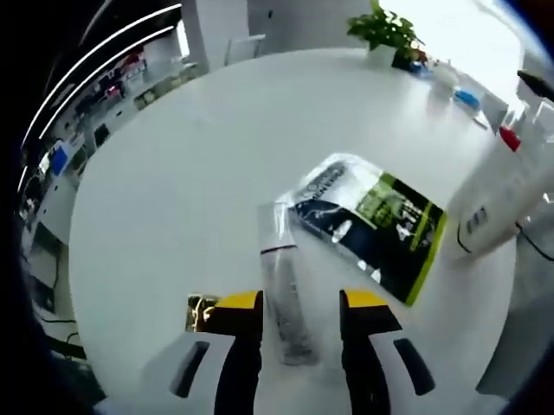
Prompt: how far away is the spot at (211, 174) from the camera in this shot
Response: roughly 211 mm

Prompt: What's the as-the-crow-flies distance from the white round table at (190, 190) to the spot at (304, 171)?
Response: roughly 140 mm

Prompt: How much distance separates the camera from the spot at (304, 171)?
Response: roughly 204 mm

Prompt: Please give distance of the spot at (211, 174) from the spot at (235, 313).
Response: roughly 181 mm

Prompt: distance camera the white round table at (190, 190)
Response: roughly 200 mm

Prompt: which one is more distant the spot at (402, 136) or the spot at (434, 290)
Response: the spot at (402, 136)

